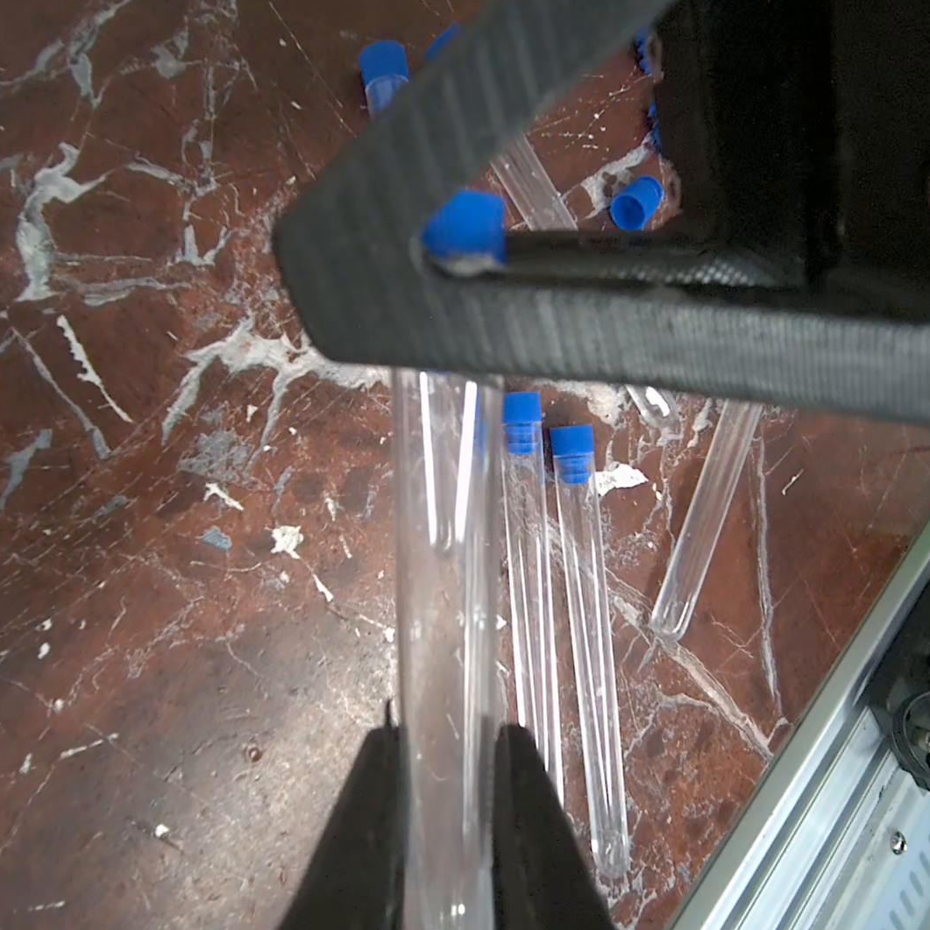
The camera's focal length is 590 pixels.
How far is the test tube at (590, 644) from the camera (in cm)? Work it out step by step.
Real size ≈ 16.7 cm
Edges: (571, 426), (612, 879)
Apparent size = √((612 - 571)² + (879 - 426)²) = 455 px
Distance from the camera = focal length × real size / apparent size = 590 × 16.7 / 455 = 21.7 cm
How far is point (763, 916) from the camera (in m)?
0.26
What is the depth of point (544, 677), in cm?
22.1
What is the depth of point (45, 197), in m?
0.16
